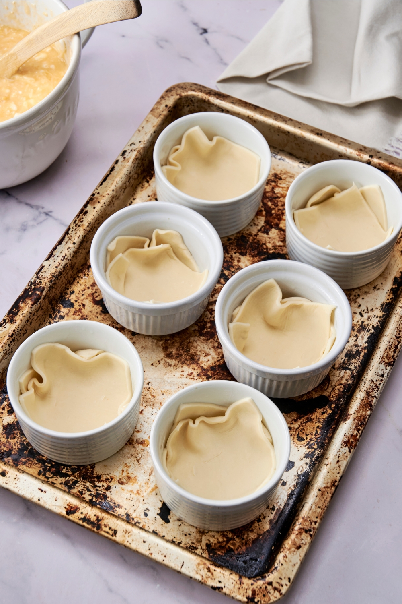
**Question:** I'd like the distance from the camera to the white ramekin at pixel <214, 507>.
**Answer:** 58.0 cm

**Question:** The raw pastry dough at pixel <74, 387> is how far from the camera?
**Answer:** 65.4 cm

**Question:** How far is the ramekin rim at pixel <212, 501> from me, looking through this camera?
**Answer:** 58.1 cm

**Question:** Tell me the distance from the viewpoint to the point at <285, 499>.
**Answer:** 63.7 cm

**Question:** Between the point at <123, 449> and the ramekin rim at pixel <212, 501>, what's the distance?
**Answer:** 10.0 cm

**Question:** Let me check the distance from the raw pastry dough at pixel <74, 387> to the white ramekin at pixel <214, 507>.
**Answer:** 14.3 cm

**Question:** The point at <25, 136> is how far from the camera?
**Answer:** 71.5 cm

